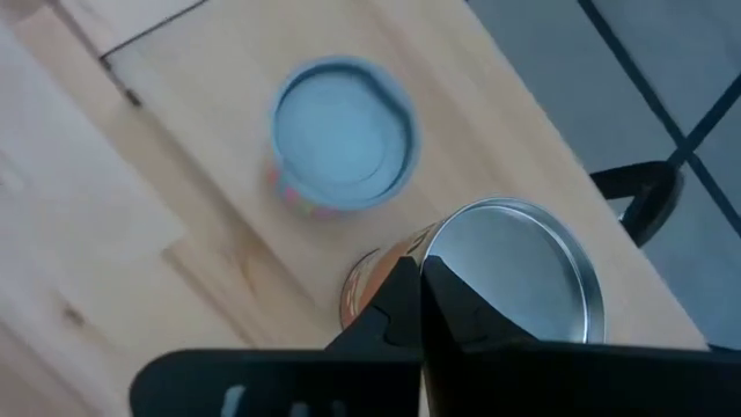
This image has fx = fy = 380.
Q1. Making a two-panel strip of the silver-topped corn can at pixel [516, 266] and the pale-blue-topped can at pixel [342, 132] arranged as they are in the photo, which panel goes on the right, the pale-blue-topped can at pixel [342, 132] or the silver-topped corn can at pixel [516, 266]?
A1. the silver-topped corn can

Q2. If this photo were flipped left-to-right, on which side would the silver-topped corn can at pixel [516, 266] appear, left or right?
A2. left

Q3. With y measured upward from the image's bottom edge, which of the pale-blue-topped can at pixel [342, 132] or the silver-topped corn can at pixel [516, 266] comes first when sorting by y ascending?
A3. the silver-topped corn can

